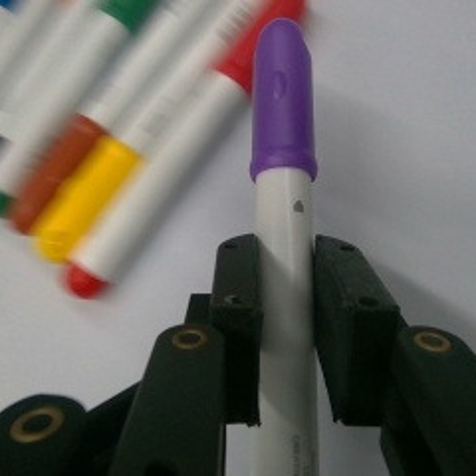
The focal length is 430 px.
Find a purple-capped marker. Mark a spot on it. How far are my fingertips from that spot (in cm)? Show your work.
Where the fingertips would meet: at (275, 263), depth ≈ 11.2 cm
Purple-capped marker: at (282, 187), depth ≈ 10.1 cm
Ahead = object depth - fingertip depth = 10.1 - 11.2 = -1.1 cm
Right of the fingertips ≈ 0.1 cm
Down from the fingertips ≈ -1.8 cm
Straight-line distance = √(ahead² + right² + down²) = √((-1.1)² + 0.1² + (-1.8)²) = 2.1 cm
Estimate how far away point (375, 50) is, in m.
0.164
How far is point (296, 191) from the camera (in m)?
0.101
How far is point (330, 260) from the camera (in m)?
0.088
